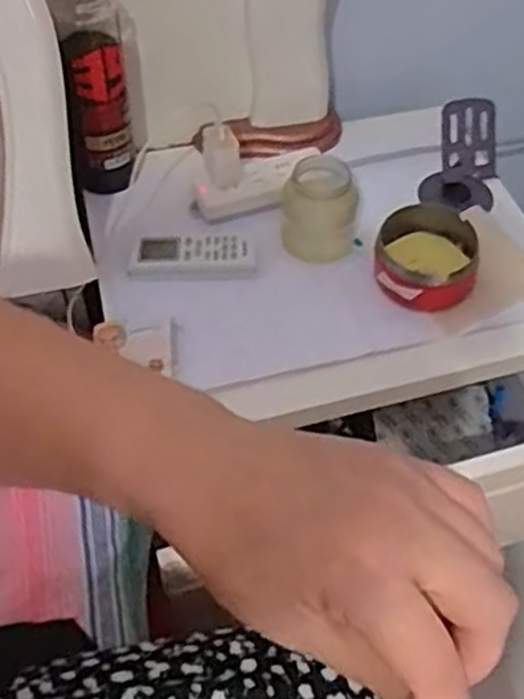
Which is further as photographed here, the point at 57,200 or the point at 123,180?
the point at 123,180

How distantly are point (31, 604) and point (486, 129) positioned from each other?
57.8 centimetres

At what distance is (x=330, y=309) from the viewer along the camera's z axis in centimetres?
75.5

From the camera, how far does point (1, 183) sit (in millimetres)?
685

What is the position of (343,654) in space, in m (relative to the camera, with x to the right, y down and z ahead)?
(0.027, 0.095, 0.282)

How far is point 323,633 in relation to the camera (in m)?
0.280

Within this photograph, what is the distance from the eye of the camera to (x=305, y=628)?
282 mm

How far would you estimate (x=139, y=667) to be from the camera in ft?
1.804

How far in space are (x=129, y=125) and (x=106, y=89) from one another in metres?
0.051

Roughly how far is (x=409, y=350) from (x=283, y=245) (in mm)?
166

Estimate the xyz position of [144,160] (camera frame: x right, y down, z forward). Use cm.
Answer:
(-13.1, -21.4, 89.7)

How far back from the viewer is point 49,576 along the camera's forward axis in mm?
650

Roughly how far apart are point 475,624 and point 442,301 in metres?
0.519

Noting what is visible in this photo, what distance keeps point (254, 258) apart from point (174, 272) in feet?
0.256

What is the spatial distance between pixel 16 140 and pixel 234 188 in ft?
0.762

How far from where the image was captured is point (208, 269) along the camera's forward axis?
2.563 ft

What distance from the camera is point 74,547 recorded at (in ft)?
2.148

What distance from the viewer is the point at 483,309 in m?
0.763

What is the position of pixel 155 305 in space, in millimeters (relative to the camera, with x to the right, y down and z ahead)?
(-98, -46, 769)
